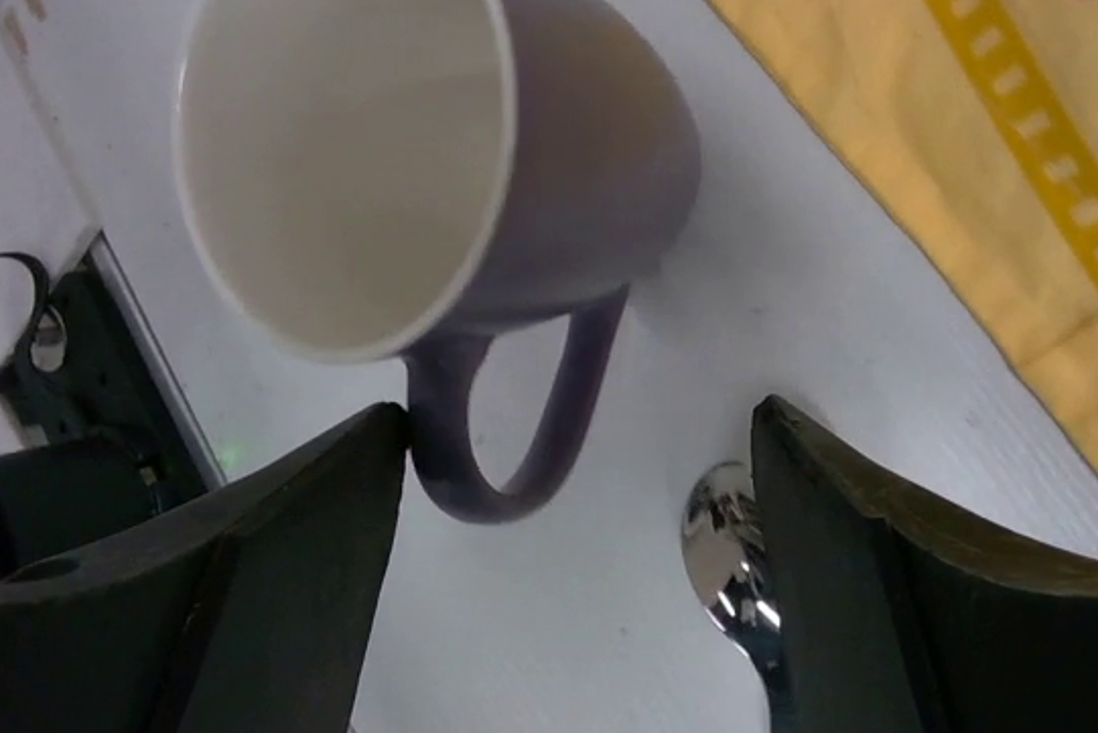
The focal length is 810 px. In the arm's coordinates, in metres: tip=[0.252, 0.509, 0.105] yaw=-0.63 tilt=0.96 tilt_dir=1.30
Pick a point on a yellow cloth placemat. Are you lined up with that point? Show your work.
Yellow cloth placemat: pixel (1017, 68)
Spot straight below the gripper: (705, 383)
Gap right in the image ≈ 0.074 m
Gap up in the image ≈ 0.071 m
Image right, in the arm's axes = (cos(yaw), sin(yaw)) = (cos(-0.63), sin(-0.63)) = (0.808, -0.589)
Image up, in the arm's axes = (-sin(yaw), cos(yaw)) = (0.589, 0.808)
Move = gap right × image right + gap up × image up = 0.074 × (0.808, -0.589) + 0.071 × (0.589, 0.808) = (0.102, 0.014) m
Target = tip + move = (0.252, 0.509) + (0.102, 0.014) = (0.354, 0.523) m
Length of the move = √(0.102² + 0.014²) = 0.103 m
Lined up (within 0.02 m)? 0.103 ≥ 0.02, so no
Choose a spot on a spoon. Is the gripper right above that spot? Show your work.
Spoon: pixel (725, 551)
Spot straight below the gripper: (705, 383)
Gap right in the image ≈ 0.012 m
Gap up in the image ≈ -0.037 m
Image right, in the arm's axes = (cos(yaw), sin(yaw)) = (cos(-0.63), sin(-0.63)) = (0.808, -0.589)
Image up, in the arm's axes = (-sin(yaw), cos(yaw)) = (0.589, 0.808)
Move = gap right × image right + gap up × image up = 0.012 × (0.808, -0.589) + (-0.037) × (0.589, 0.808) = (-0.012, -0.037) m
Target = tip + move = (0.252, 0.509) + (-0.012, -0.037) = (0.240, 0.472) m
Length of the move = √((-0.012)² + (-0.037)²) = 0.039 m
Lined up (within 0.02 m)? 0.039 ≥ 0.02, so no
